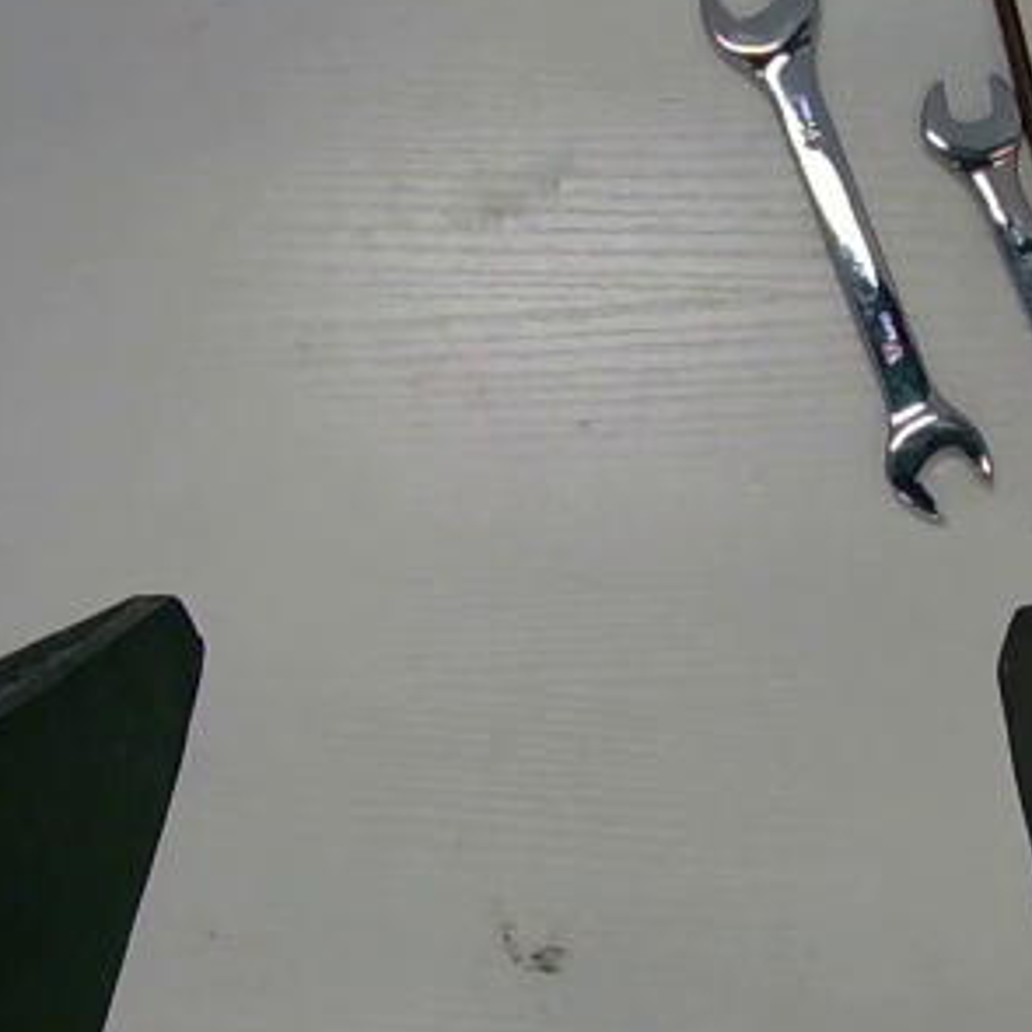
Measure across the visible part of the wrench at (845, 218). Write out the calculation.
Real size ≈ 12.2 cm
Opposite edges: (760, 8), (942, 455)
Size in pixels = √((942 − 760)² + (455 − 8)²) = 483 px
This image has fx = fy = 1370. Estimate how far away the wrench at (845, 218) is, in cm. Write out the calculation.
Depth = focal length × real size ÷ size in pixels = 1370 × 12.2 ÷ 483 = 34.6 cm
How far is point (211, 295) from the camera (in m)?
0.356
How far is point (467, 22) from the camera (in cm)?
35.7
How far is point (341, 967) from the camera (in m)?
0.332
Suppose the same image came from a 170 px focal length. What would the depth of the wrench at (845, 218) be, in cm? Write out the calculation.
Depth = focal length × real size ÷ size in pixels = 170 × 12.2 ÷ 483 = 4.3 cm
